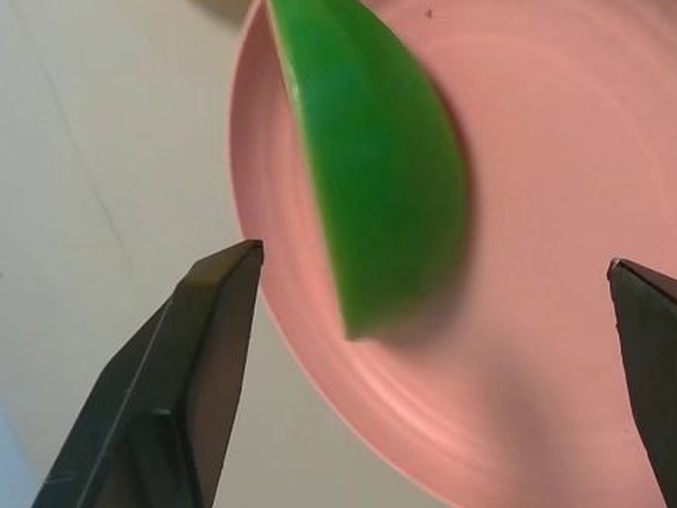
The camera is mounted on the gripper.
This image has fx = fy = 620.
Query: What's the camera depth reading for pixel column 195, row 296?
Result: 100 millimetres
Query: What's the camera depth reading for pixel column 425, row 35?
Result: 191 millimetres
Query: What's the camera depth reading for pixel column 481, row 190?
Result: 195 millimetres
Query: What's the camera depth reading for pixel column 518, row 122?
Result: 177 millimetres
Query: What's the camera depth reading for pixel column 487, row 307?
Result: 209 millimetres
